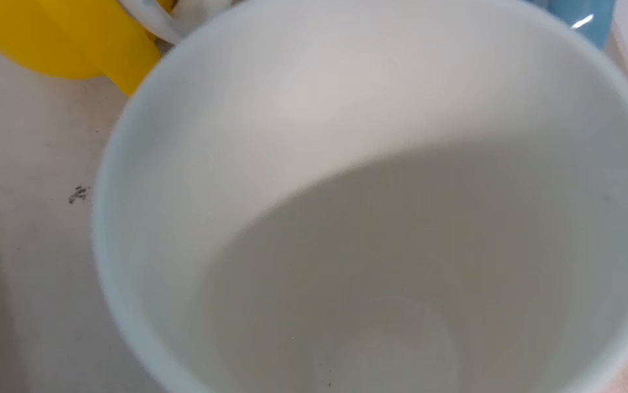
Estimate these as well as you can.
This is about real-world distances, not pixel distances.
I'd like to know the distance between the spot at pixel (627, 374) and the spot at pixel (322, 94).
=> around 6 inches
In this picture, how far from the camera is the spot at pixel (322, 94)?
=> around 3 inches
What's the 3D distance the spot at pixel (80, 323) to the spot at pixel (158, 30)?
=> around 4 inches
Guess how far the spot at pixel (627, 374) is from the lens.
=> around 6 inches
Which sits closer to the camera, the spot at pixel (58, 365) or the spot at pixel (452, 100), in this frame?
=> the spot at pixel (452, 100)
